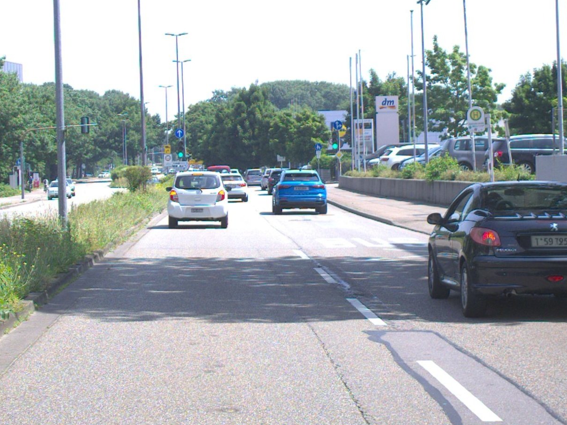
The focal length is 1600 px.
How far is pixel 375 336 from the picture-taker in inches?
577

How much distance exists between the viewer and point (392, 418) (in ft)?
32.3

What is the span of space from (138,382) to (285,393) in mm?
1106

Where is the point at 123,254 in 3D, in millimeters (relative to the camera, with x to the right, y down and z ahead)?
(-2859, 743, 28573)

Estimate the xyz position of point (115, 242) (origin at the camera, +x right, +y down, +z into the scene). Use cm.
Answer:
(-302, 53, 2872)

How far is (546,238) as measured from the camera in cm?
1517

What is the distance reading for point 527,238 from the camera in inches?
600

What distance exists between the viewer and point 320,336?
14628 mm

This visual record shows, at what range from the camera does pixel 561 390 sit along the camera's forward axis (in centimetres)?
1110

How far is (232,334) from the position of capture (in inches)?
582

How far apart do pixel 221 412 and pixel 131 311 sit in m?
7.28

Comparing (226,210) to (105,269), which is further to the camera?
(226,210)

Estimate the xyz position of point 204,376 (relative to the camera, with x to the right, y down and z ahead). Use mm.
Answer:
(-577, 1191, 11712)

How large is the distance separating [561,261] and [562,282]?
0.65ft

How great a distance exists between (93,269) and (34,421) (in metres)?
13.4

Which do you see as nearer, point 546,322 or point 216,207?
point 546,322

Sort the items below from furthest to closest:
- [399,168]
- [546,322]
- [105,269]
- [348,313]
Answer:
[399,168] → [105,269] → [348,313] → [546,322]

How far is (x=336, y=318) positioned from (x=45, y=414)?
6.74 m

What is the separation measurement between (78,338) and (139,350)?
118 cm

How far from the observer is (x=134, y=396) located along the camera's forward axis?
10.7 m

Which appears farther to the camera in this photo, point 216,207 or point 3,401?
point 216,207

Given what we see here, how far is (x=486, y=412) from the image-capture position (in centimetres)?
1009

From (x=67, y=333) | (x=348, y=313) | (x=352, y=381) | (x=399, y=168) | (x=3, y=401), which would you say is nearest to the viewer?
(x=3, y=401)
